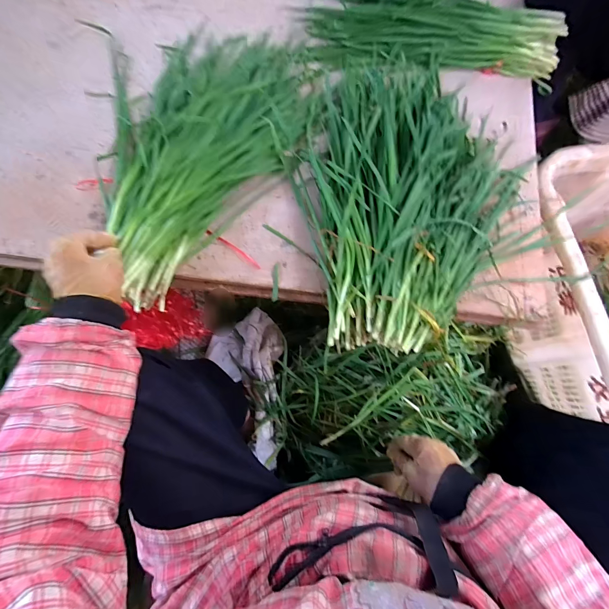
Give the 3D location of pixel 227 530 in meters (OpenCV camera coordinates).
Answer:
(-0.088, 0.258, 0.358)

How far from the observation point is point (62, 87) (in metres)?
0.58

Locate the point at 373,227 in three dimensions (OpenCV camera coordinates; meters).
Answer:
(0.093, -0.103, 0.423)

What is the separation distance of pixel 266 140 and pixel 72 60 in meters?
0.44

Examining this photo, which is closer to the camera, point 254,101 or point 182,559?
point 182,559

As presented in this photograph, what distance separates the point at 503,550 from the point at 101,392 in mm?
424

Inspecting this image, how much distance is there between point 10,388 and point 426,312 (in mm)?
412

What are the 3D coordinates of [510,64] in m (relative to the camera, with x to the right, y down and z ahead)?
(0.360, -0.419, 0.546)

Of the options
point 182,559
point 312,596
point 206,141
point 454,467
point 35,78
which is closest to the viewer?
point 312,596

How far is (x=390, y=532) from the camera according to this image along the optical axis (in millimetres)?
325

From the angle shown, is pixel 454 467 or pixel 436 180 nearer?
pixel 454 467

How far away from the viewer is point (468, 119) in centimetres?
52.5

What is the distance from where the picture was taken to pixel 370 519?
35.4 centimetres

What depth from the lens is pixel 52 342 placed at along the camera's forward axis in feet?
0.93

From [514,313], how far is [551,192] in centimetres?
25.4

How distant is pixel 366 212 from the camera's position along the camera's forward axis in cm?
42.9

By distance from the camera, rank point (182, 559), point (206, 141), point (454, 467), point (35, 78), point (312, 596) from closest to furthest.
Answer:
point (312, 596)
point (182, 559)
point (454, 467)
point (206, 141)
point (35, 78)

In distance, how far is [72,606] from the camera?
20.2 centimetres

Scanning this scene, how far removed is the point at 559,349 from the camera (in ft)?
1.83

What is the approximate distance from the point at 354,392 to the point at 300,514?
208mm

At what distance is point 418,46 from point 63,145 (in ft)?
2.10

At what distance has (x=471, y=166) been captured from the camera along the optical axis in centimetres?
44.1

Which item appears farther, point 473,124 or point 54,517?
point 473,124
